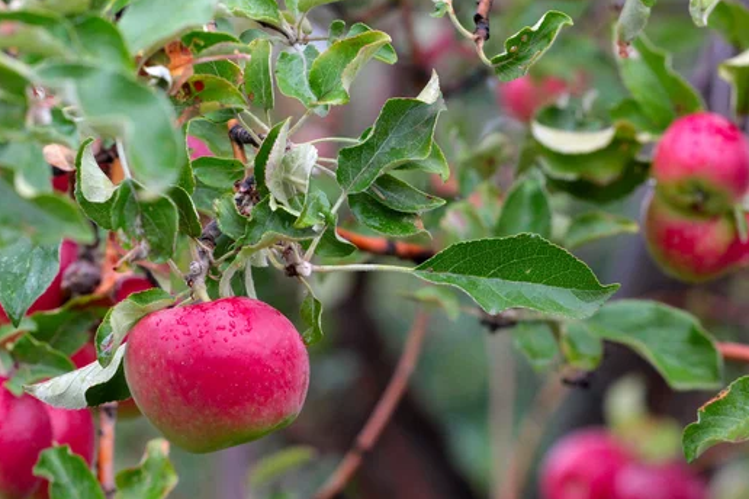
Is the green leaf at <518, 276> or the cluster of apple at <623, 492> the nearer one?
the green leaf
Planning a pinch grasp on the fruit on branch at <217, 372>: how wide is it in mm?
69 millimetres
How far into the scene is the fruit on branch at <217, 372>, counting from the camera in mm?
592 millimetres
